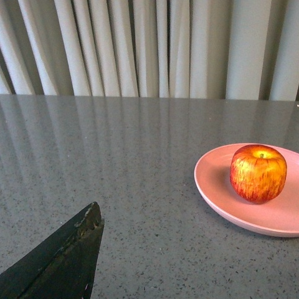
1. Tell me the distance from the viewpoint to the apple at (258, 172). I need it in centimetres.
29.0 cm
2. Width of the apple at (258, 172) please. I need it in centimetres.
6.7 cm
